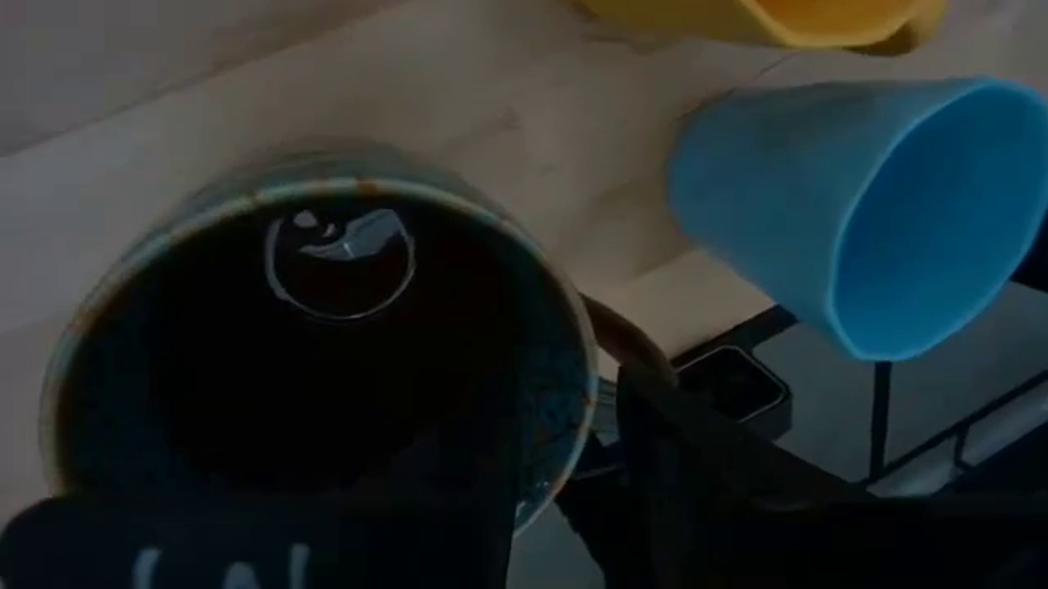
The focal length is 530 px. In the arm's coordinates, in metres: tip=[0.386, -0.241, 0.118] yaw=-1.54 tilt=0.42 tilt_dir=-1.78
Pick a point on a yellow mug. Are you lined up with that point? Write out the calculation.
Yellow mug: pixel (881, 26)
Where the gripper would land: (522, 331)
Error right in the image: about 0.086 m
Error up in the image: about 0.068 m
Image right, in the arm's axes = (cos(yaw), sin(yaw)) = (cos(-1.54), sin(-1.54)) = (0.031, -1.000)
Image up, in the arm's axes = (-sin(yaw), cos(yaw)) = (1.000, 0.031)
Move = error right * image right + error up * image up = 0.086 * (0.031, -1.000) + 0.068 * (1.000, 0.031) = (0.071, -0.084) m
New position = tip + move = (0.386, -0.241) + (0.071, -0.084) = (0.457, -0.325) m
Distance to move = sqrt(0.071^2 + (-0.084)^2) = 0.110 m
Lined up (within 0.02 m)? 0.110 >= 0.02, so no
